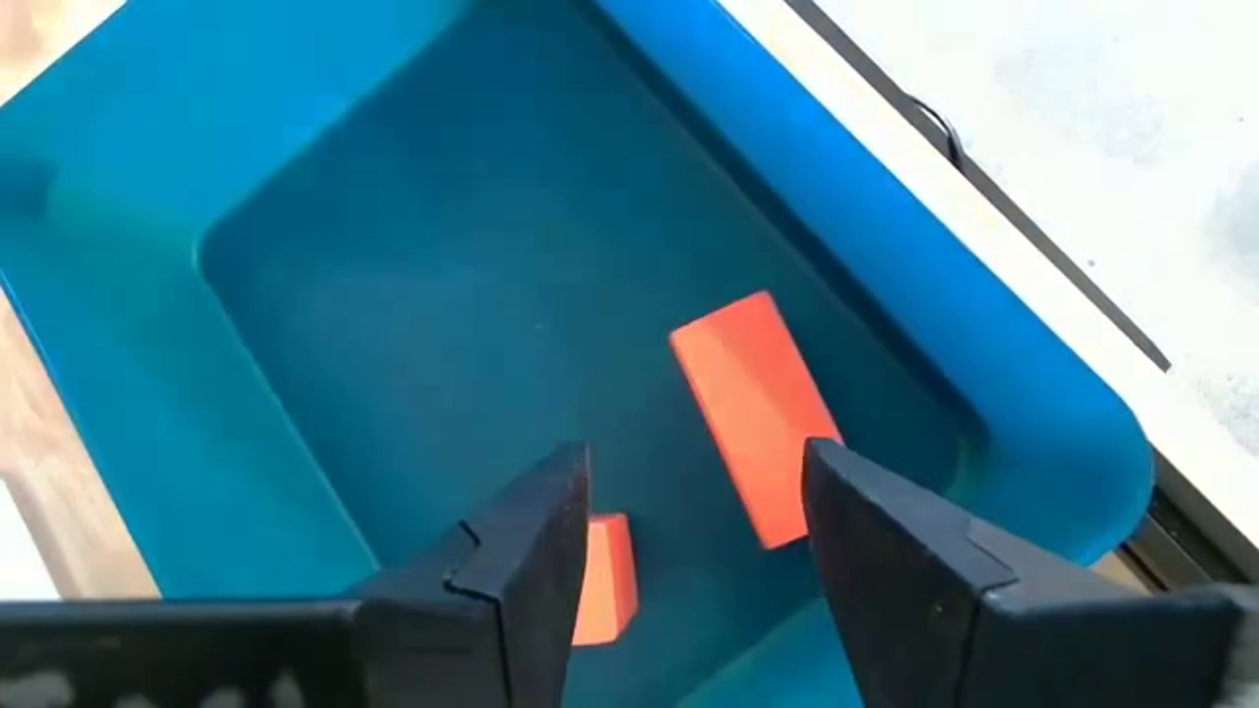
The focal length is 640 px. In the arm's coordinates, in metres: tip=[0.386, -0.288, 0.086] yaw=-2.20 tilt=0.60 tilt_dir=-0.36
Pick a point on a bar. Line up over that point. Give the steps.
Bar: pixel (754, 413)
Spot straight below the gripper: (726, 480)
Error right in the image ≈ 0.010 m
Error up in the image ≈ 0.016 m
Image right, in the arm's axes = (cos(yaw), sin(yaw)) = (cos(-2.20), sin(-2.20)) = (-0.589, -0.808)
Image up, in the arm's axes = (-sin(yaw), cos(yaw)) = (0.808, -0.589)
Move = error right · image right + error up · image up = 0.010 · (-0.589, -0.808) + 0.016 · (0.808, -0.589) = (0.007, -0.018) m
Target = tip + move = (0.386, -0.288) + (0.007, -0.018) = (0.393, -0.306) m
Distance to move = √(0.007² + (-0.018)²) = 0.019 m
Lined up to begin with (within 0.02 m)? 0.019 < 0.02, so yes
